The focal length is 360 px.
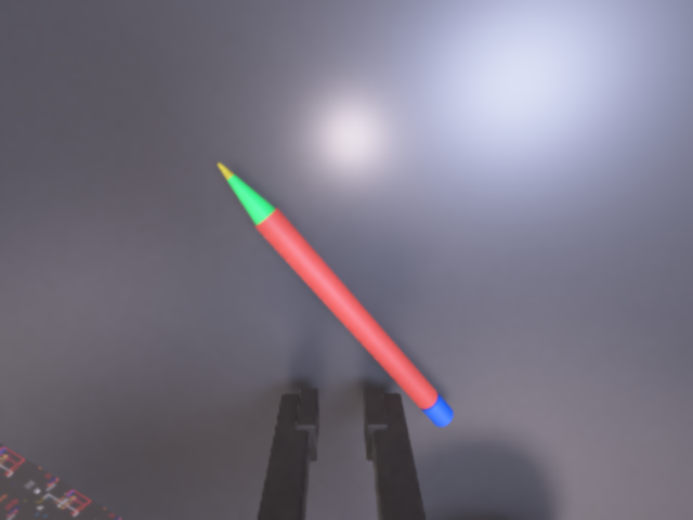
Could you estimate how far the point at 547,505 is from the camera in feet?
0.51

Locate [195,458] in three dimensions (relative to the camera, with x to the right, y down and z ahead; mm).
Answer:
(-62, 82, 147)

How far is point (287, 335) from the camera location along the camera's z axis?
0.12 m

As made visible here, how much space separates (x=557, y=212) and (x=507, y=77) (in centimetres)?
4.1

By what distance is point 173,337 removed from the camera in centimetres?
12.5

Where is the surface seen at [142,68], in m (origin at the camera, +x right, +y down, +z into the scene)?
(-0.053, -0.050, 0.093)

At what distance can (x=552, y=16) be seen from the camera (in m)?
0.09

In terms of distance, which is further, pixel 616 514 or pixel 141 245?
pixel 616 514

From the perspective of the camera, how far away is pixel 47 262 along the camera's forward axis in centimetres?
11.5

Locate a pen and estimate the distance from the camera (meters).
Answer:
[340, 300], 0.109 meters

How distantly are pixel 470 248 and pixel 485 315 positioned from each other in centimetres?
2.5

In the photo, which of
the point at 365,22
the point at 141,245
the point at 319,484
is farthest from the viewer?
the point at 319,484

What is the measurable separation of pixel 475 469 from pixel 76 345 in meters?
0.16

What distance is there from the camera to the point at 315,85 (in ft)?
0.31

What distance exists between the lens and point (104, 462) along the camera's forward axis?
14.9 centimetres

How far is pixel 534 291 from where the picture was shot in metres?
0.12

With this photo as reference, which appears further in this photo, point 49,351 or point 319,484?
point 319,484

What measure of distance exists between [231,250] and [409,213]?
5.6 cm
